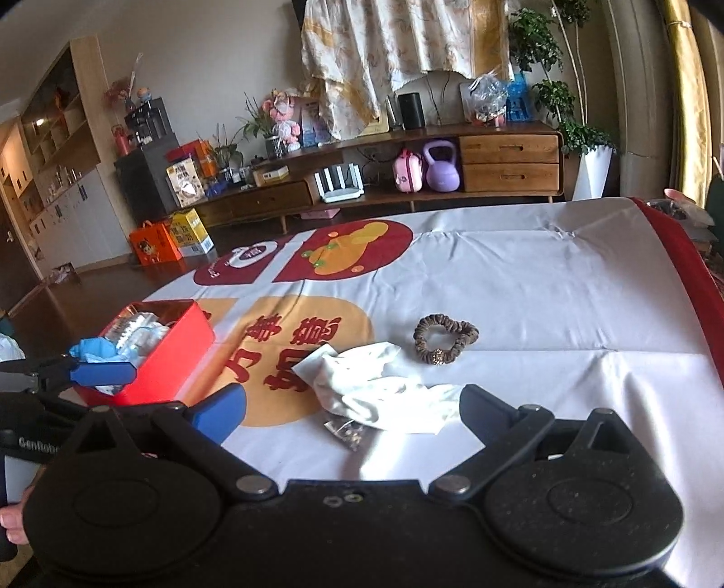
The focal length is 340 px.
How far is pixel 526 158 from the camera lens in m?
1.354

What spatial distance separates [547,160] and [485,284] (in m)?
1.373

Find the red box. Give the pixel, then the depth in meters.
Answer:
(167, 362), 0.364 meters

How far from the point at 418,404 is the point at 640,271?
35.3 cm

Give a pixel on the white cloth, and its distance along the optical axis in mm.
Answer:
(380, 385), 280 mm

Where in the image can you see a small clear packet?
[345, 431]

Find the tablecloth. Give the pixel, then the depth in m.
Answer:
(542,289), 0.376 m

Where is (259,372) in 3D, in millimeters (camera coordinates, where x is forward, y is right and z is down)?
(373, -110, 73)

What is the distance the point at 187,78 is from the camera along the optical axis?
179.7 cm

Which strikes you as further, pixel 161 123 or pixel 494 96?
pixel 161 123

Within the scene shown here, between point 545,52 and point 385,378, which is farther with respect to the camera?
point 545,52

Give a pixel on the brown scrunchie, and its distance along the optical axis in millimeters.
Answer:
(445, 339), 334 millimeters

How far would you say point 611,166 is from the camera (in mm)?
1283

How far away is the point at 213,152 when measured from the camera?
2.112 meters

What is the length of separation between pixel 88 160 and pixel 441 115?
313.1 cm

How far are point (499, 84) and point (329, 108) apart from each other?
937 mm

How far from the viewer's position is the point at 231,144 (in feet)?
6.831

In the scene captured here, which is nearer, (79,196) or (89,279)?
(79,196)

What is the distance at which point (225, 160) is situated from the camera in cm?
215.6

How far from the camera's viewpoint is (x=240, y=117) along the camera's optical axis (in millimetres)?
1945

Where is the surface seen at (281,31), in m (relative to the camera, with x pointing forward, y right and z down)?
(1.504, -0.452, -1.693)

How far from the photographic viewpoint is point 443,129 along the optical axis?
1.554m
